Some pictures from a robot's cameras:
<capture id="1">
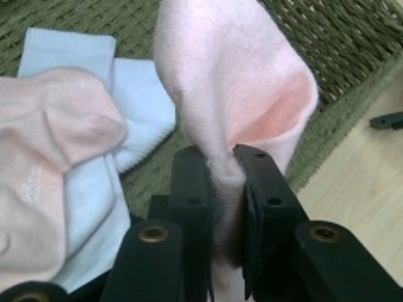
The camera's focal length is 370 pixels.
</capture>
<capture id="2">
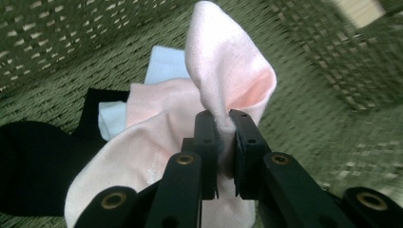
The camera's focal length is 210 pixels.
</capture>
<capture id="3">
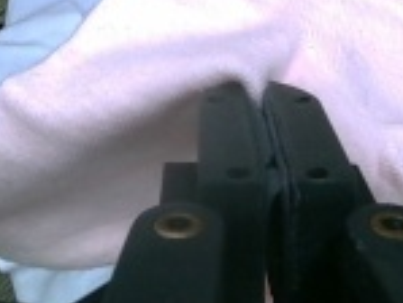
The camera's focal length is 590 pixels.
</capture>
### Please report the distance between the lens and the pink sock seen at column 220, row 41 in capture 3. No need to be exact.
about 5 inches

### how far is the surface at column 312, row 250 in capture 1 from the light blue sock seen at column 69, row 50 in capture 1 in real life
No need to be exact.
about 11 inches

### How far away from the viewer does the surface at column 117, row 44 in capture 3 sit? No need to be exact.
about 5 inches

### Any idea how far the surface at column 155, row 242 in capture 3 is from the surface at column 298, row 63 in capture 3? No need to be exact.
about 3 inches

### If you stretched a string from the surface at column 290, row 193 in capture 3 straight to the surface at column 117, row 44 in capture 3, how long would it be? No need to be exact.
about 2 inches

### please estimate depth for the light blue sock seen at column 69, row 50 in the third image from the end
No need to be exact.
about 11 inches

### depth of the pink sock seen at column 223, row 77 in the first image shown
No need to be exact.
about 4 inches

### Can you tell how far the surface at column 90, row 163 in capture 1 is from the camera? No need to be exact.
about 10 inches

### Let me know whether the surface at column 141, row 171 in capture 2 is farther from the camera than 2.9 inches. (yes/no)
yes

